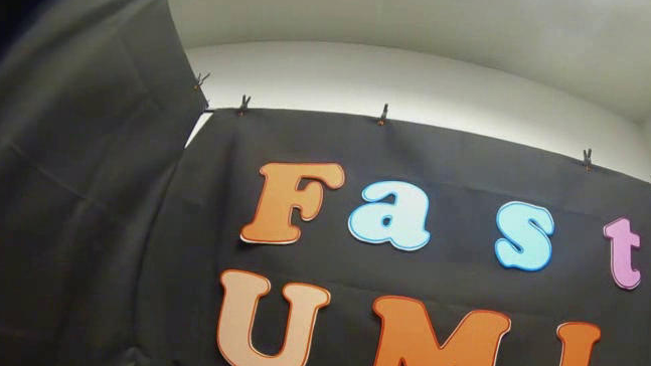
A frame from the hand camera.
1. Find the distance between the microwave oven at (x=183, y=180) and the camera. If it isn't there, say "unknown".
unknown
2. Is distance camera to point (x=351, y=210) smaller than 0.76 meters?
no
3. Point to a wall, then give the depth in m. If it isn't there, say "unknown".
(x=408, y=83), 2.19 meters
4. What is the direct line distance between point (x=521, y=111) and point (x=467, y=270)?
1.84 meters
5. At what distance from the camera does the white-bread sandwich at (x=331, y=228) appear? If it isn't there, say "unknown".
unknown
